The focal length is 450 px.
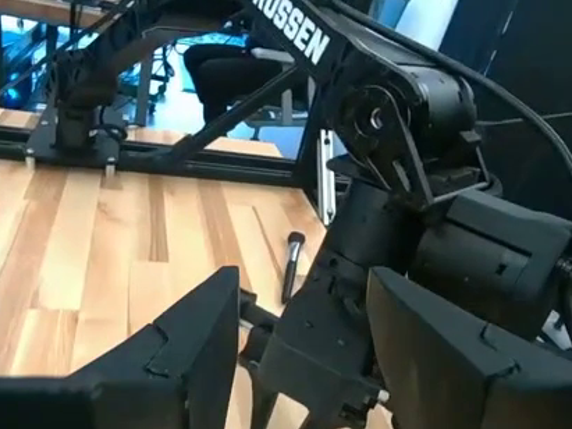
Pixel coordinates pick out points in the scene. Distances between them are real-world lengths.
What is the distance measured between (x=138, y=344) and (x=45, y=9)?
73.71 inches

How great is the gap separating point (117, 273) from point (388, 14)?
12.823ft

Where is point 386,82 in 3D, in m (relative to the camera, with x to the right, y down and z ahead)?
(0.055, -0.072, 0.249)

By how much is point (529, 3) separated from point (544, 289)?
8.502ft

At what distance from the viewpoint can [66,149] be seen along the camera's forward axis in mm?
628

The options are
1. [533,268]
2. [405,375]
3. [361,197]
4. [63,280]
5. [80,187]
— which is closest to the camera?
[405,375]

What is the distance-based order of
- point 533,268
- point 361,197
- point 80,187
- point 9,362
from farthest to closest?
point 80,187 → point 9,362 → point 361,197 → point 533,268

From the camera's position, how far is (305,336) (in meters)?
0.240

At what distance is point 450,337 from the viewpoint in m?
0.071

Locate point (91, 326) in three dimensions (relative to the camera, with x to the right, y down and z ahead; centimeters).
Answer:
(-17.8, 10.2, 40.3)

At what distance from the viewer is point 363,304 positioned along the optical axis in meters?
0.261

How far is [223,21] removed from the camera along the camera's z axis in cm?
41.8

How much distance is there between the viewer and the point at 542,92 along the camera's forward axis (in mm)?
2196

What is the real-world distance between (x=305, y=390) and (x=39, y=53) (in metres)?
2.940

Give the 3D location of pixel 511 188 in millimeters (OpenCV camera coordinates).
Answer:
(1147, -131, 2339)

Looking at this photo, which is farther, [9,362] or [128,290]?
[128,290]

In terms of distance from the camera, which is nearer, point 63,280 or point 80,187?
point 63,280

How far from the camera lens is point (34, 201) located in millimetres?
543

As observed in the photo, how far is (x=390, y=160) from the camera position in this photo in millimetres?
248

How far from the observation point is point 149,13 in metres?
0.428

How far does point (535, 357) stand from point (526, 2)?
2.752m

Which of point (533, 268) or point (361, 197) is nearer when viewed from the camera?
point (533, 268)

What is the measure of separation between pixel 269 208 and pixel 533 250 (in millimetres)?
483
